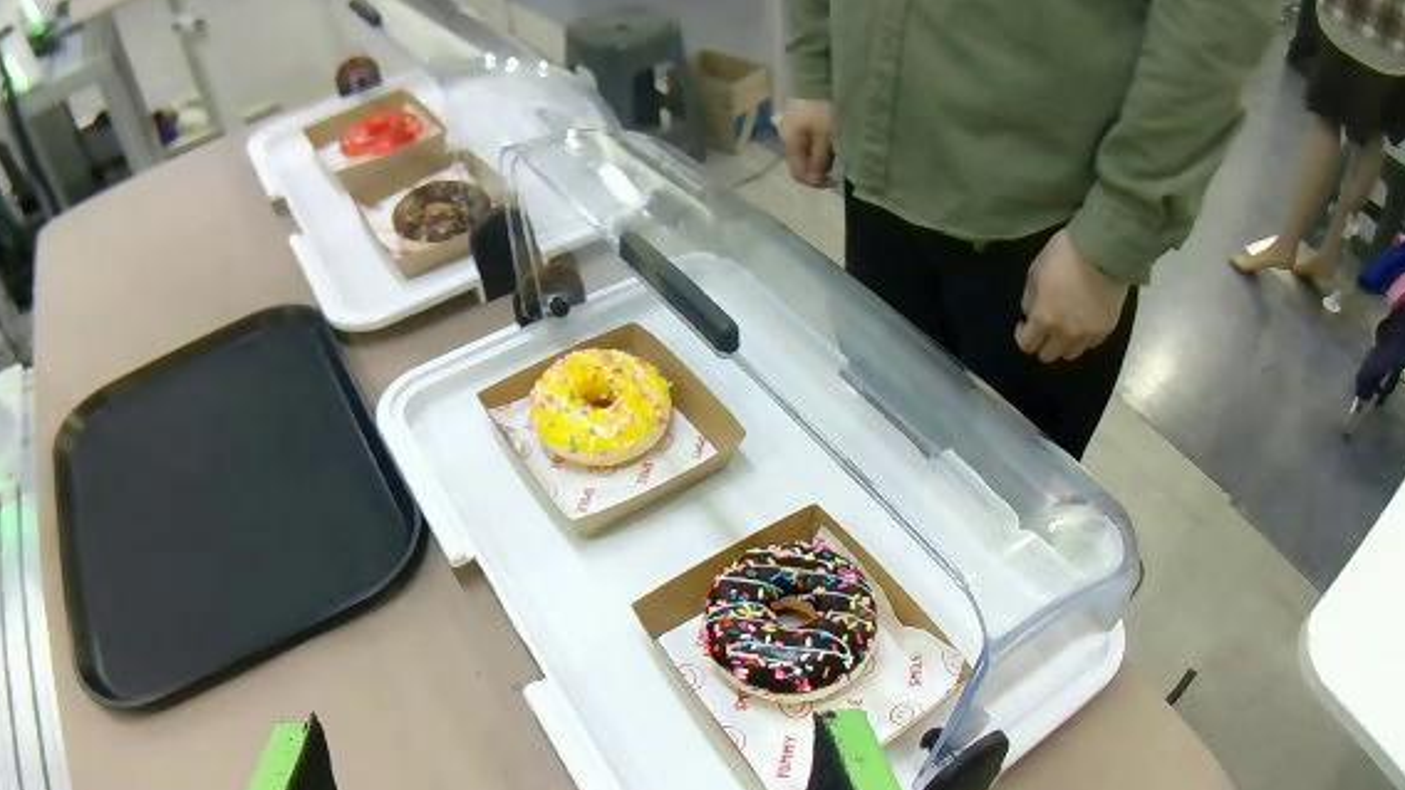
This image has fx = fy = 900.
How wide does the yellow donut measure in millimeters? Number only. 90
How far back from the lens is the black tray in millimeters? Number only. 610
